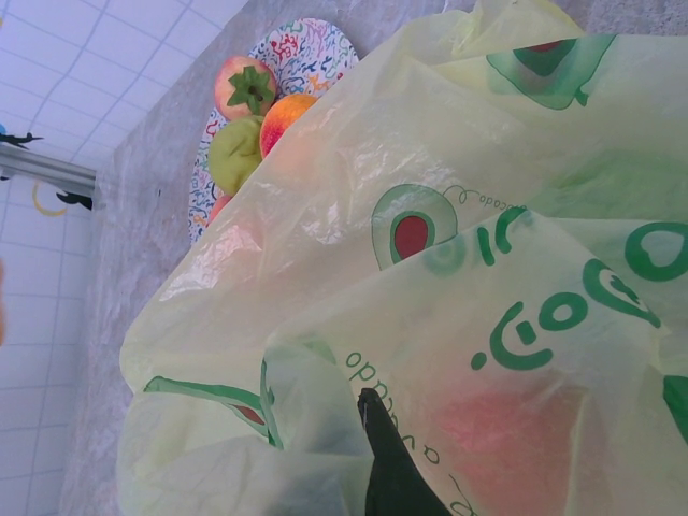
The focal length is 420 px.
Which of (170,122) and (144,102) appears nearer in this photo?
(170,122)

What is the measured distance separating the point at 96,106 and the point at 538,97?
698mm

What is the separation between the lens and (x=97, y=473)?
1.832ft

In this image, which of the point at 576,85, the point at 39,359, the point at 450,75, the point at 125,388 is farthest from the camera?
the point at 39,359

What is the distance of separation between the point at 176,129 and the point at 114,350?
317mm

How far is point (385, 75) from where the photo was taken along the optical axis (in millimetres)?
199

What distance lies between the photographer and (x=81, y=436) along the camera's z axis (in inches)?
24.65

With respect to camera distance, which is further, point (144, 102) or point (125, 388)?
point (144, 102)

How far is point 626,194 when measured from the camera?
0.15 metres

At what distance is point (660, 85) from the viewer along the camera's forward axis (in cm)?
14.7

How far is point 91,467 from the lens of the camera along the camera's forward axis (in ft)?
1.89

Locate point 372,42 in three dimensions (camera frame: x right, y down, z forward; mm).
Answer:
(18, -162, 314)

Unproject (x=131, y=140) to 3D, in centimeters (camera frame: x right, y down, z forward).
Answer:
(-35.2, -19.3, 68.0)

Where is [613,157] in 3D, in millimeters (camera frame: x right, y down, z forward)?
(99, -38, 156)

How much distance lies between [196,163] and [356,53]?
233 millimetres

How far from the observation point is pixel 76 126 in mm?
694

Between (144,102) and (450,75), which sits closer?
(450,75)

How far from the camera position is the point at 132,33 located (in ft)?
1.73

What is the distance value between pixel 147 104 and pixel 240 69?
395 mm

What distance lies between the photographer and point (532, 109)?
6.58 inches

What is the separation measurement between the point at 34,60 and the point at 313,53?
452 mm

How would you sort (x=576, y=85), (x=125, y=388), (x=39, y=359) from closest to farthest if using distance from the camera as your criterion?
(x=576, y=85) < (x=125, y=388) < (x=39, y=359)

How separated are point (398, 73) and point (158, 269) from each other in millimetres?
426
